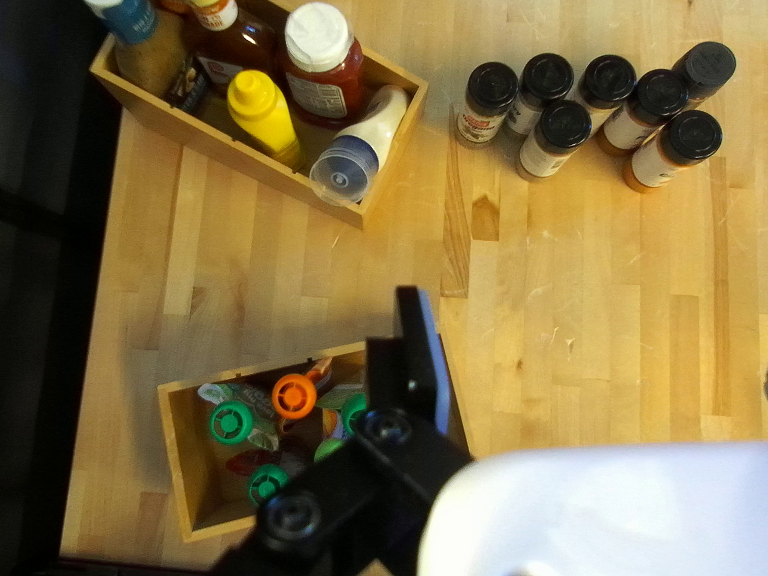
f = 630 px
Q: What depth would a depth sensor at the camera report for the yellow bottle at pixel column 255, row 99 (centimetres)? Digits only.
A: 51.6
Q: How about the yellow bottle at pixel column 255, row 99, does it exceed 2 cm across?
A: yes
